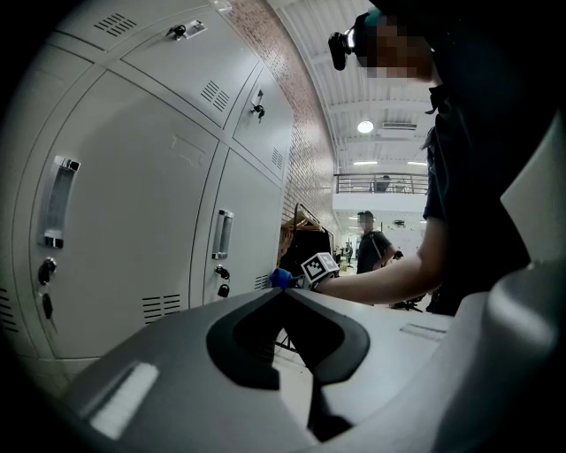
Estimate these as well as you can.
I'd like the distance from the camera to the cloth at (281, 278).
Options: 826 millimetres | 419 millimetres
419 millimetres
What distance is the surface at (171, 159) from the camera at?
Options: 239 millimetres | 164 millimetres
164 millimetres
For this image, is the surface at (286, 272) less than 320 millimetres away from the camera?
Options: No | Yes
No
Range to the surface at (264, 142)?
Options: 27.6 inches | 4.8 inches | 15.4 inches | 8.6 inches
15.4 inches
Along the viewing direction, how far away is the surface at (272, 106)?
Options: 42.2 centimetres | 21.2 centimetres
42.2 centimetres
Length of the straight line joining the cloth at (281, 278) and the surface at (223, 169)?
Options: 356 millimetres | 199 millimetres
356 millimetres
